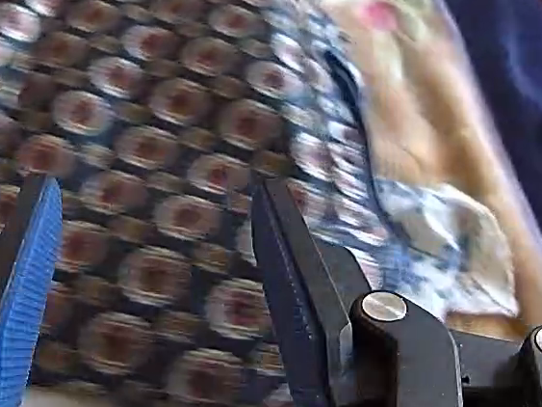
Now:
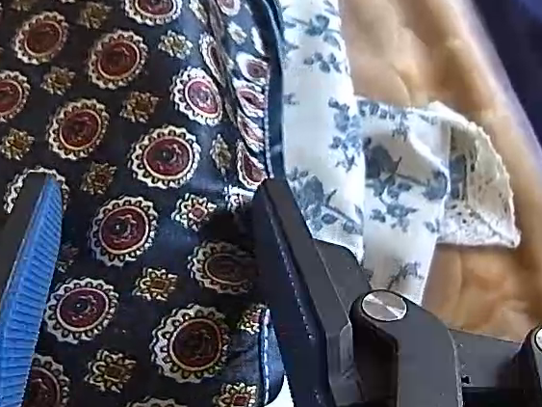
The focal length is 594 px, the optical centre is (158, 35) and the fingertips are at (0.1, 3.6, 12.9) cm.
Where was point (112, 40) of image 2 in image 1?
[243, 107]
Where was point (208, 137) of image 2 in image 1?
[320, 189]
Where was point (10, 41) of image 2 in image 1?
[149, 102]
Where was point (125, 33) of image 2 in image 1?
[254, 102]
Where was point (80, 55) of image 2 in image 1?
[214, 118]
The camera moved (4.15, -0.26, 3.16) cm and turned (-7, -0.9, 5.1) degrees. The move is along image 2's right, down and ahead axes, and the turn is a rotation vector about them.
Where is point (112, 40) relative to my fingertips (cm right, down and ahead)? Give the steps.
In image 1: (243, 107)
Lens distortion: small
Without the rotation = (243, 107) rotated by (7, 0.9, -5.1) degrees = (255, 26)
Shift in x = 255 - 112 = 143 px
Pixels from centre = 255 - 158 = 97 px
Depth = (focal length * move right - pixels from centre * move ahead) / shift = (594 * 4.15 - 97 * 3.16) / 143 = (2465.1 - 306.52) / 143 = 2158.58 / 143 = 15.1 cm
Right of the camera = (x - centre x) * depth / focal length = (112 - 158) * 15.1 / 594 = -1.2 cm
Down from the camera = (y - centre y) * depth / focal length = (40 - 35) * 15.1 / 594 = 0.1 cm
Offset = (right, down, depth) - fingertips = (-1.2, 0.1, 15.1) - (0.1, 3.6, 12.9) = (-1.3, -3.5, 2.2) cm
Would closing now pinch that exact spot? no
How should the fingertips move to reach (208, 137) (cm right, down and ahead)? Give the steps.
In image 1: (320, 189)
Lens distortion: too large to triangulate
Estimated depth ≈ 13.7 cm
Right of the camera = (x - centre x) * depth / focal length = (208 - 158) * 13.7 / 594 = 1.2 cm
Down from the camera = (y - centre y) * depth / focal length = (137 - 35) * 13.7 / 594 = 2.4 cm
Offset = (right, down, depth) - fingertips = (1.2, 2.4, 13.7) - (0.1, 3.6, 12.9) = (1.1, -1.2, 0.8) cm
Would closing now pinch that exact spot? maybe
